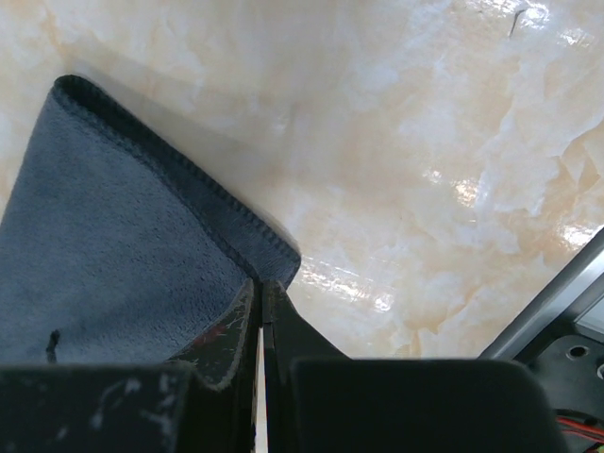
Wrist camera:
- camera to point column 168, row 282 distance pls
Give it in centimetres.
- Approx. 19.3 cm.
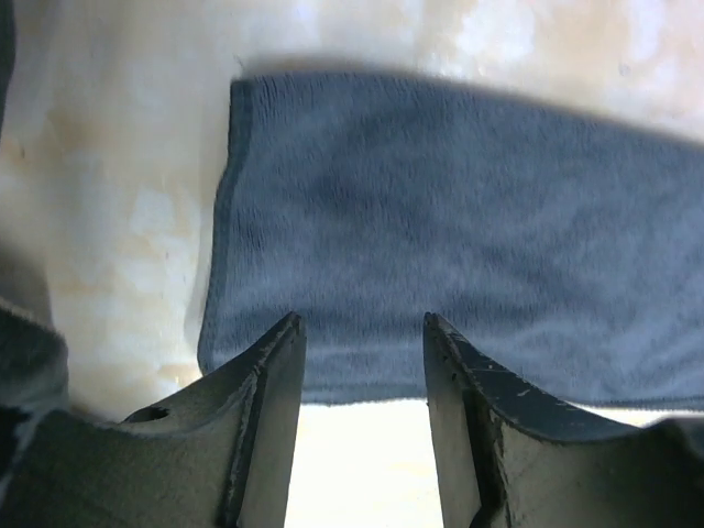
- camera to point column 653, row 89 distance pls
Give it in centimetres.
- Approx. 17.2 cm.
